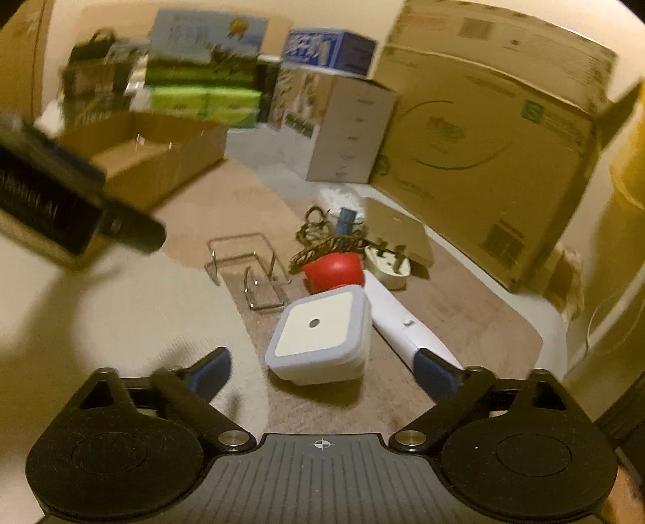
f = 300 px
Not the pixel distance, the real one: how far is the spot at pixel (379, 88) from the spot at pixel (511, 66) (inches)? 8.5 in
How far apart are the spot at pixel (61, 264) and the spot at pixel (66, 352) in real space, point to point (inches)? 4.0 in
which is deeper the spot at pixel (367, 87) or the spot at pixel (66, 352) The spot at pixel (367, 87)
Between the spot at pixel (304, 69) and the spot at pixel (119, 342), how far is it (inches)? 18.7 in
